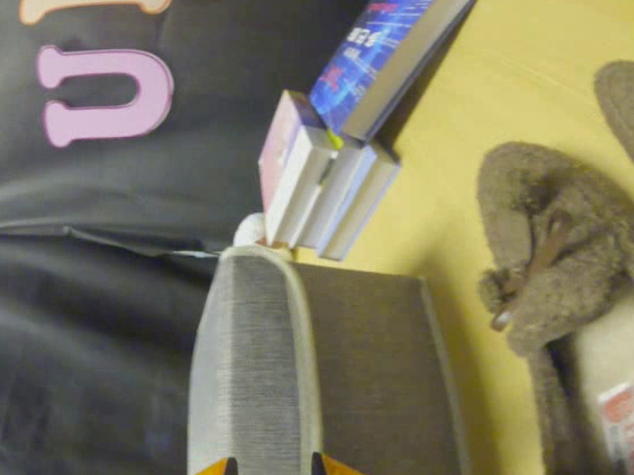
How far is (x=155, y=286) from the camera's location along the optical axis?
0.900 metres

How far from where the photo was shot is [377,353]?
227mm

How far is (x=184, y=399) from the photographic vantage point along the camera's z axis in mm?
720

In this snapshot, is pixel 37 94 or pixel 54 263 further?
pixel 54 263

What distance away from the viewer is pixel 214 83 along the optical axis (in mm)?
721

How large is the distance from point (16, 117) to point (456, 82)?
35.03 inches

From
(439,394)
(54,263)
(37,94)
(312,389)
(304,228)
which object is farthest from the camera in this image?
(54,263)

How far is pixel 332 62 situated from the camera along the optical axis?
46.9cm

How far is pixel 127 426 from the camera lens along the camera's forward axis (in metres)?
0.626

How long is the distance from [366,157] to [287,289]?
0.231m

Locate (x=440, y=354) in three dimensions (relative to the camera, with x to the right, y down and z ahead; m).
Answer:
(0.093, 0.094, 0.253)

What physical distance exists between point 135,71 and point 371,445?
0.831 metres

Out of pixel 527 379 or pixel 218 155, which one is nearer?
pixel 527 379

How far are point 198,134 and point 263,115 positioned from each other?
15.3 centimetres

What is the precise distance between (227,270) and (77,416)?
711mm

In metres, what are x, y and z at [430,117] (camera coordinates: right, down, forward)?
(0.115, -0.144, 0.353)

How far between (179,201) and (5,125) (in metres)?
0.532

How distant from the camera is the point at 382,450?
177 mm

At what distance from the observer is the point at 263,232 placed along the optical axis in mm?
670

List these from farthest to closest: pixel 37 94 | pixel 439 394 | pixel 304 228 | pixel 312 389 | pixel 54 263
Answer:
pixel 54 263
pixel 37 94
pixel 304 228
pixel 439 394
pixel 312 389

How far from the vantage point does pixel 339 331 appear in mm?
226

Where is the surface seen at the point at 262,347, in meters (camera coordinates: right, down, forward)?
(-0.029, 0.067, 0.189)

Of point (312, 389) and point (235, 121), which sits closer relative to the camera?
point (312, 389)
